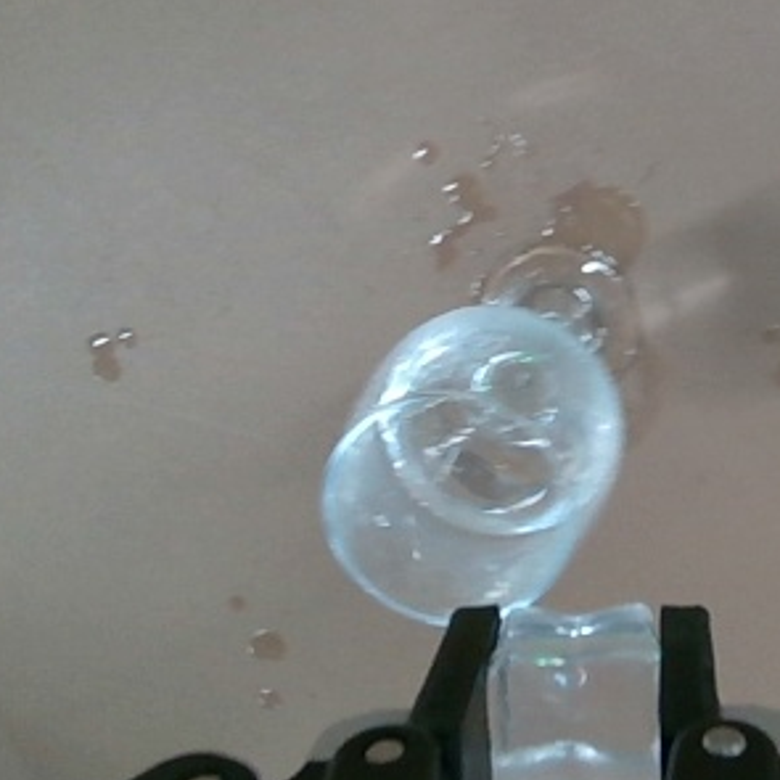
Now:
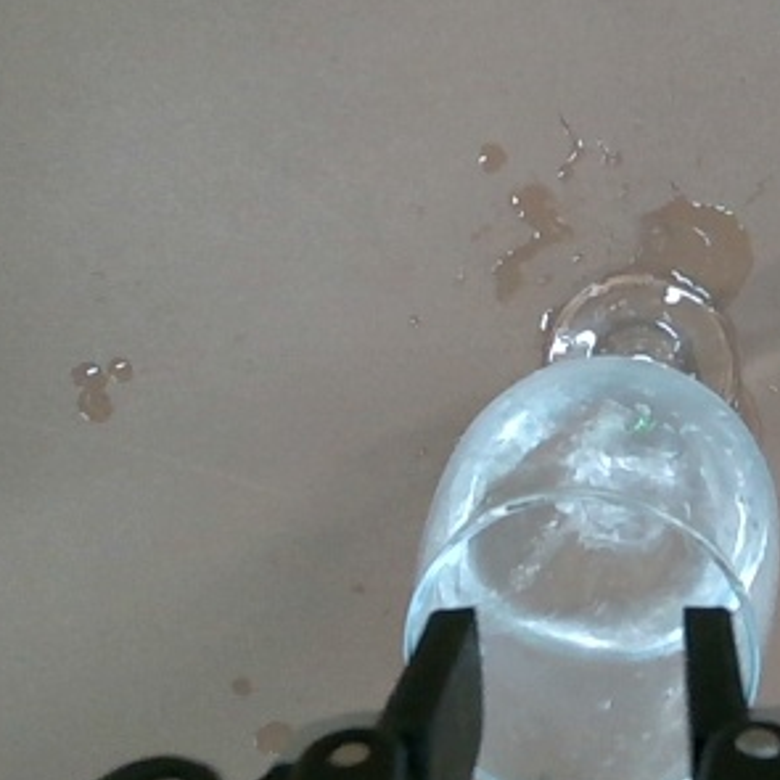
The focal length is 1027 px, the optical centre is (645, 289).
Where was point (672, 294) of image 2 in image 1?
[590, 266]
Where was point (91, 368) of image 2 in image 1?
[102, 338]
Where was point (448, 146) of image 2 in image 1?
[390, 144]
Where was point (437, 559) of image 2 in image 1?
[340, 439]
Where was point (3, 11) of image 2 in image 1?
[20, 41]
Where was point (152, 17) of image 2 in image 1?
[142, 43]
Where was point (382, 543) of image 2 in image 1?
hidden
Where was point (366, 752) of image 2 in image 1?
on the gripper
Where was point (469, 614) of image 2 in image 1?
on the gripper
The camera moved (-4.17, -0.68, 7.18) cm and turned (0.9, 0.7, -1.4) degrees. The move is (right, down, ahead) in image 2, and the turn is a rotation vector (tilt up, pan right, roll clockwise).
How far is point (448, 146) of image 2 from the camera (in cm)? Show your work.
In image 1: (390, 144)
Lens distortion: small
Corrected for the turn = (390, 144) rotated by (-0.9, -0.7, 1.4) degrees = (381, 154)
Disparity in x = 381 - 448 = -67 px
Pixels from centre = 381 - 645 = -264 px
Depth = (focal length * move right - pixels from centre * move ahead) / disparity = (1027 * (-4.17) - (-264) * 7.18) / (-67) = (-4282.59 - (-1895.52)) / (-67) = -2387.07 / (-67) = 35.6 cm
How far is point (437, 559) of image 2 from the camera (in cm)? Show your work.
In image 1: (340, 439)
Lens distortion: small
Corrected for the turn = (340, 439) rotated by (-0.9, -0.7, 1.4) degrees = (322, 448)
Disparity in x = 322 - 437 = -115 px
Pixels from centre = 322 - 645 = -323 px
Depth = (focal length * move right - pixels from centre * move ahead) / disparity = (1027 * (-4.17) - (-323) * 7.18) / (-115) = (-4282.59 - (-2319.14)) / (-115) = -1963.45 / (-115) = 17.1 cm
